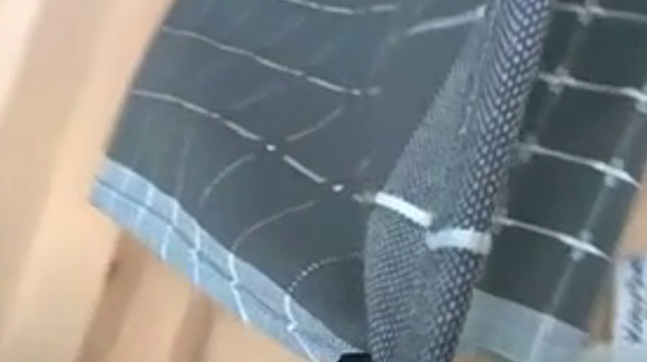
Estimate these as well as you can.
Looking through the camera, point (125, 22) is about 380 mm away.
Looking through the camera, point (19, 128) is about 382 mm away.
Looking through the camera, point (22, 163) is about 378 mm away.
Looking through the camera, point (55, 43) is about 387 mm away.
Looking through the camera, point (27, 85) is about 385 mm away.
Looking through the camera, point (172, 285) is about 349 mm away.
